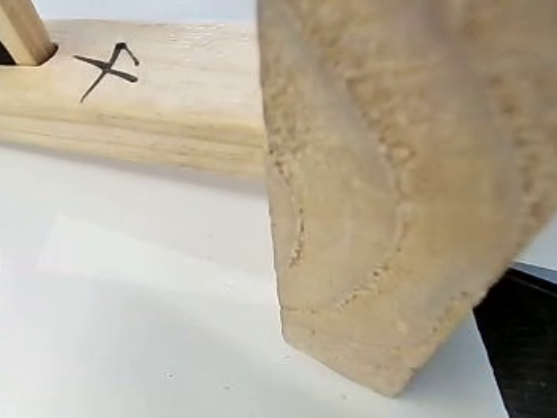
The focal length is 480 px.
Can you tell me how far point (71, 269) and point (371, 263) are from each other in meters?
0.098

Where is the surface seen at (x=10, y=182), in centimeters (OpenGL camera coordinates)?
(-9.1, 0.9, -15.7)

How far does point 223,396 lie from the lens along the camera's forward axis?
114mm

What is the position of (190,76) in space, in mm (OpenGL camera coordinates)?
(-25, 37, -135)

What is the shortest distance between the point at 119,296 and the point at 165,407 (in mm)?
34

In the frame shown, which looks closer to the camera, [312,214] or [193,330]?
[312,214]

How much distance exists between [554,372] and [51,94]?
0.461 ft

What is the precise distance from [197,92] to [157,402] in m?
0.082

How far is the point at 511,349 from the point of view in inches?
3.02

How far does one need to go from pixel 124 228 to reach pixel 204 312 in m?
0.038

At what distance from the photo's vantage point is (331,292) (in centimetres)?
7.6

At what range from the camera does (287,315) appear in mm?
113

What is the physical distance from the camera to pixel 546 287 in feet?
0.243

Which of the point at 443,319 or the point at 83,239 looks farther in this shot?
the point at 83,239

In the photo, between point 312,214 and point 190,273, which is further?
point 190,273

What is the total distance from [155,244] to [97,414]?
4.8cm

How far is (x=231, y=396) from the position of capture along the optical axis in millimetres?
114

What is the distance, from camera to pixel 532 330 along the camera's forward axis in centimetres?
7.5

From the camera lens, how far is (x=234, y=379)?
0.382 feet

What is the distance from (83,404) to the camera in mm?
116

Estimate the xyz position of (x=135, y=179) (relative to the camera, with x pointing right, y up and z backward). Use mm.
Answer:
(-47, 9, -152)
